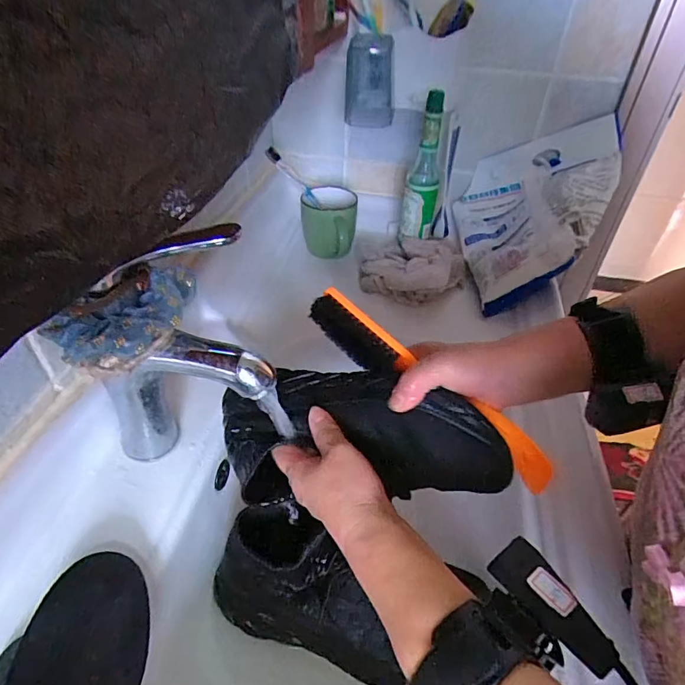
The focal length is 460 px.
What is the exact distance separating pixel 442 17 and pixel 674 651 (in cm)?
66.2

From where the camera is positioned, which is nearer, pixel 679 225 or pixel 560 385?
pixel 560 385

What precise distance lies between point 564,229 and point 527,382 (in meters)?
0.344

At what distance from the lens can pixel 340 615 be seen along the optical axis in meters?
0.373

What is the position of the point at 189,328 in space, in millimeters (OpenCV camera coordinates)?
(-182, -17, 544)

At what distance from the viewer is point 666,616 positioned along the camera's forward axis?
179 millimetres

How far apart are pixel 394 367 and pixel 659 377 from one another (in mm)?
188

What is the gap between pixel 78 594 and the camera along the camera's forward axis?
0.314 metres

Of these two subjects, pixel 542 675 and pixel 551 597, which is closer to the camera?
pixel 542 675

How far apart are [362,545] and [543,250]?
459 millimetres

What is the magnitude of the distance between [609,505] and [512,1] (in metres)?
0.618

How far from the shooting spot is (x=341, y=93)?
0.729 metres

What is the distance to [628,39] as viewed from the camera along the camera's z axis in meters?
0.624

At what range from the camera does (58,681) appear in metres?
0.286

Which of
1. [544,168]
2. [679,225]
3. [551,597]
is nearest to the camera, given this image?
[551,597]

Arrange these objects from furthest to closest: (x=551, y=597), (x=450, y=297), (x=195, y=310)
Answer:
(x=450, y=297)
(x=195, y=310)
(x=551, y=597)

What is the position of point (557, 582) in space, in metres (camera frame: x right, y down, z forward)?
(0.118, 0.132, 0.252)

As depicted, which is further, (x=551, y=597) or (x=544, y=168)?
(x=544, y=168)

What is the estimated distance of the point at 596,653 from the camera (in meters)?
0.230

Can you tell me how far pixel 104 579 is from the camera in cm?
32.2

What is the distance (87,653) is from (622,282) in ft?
7.991

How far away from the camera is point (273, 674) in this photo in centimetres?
40.2

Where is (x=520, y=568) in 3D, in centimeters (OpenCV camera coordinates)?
(10.1, 12.8, 26.0)
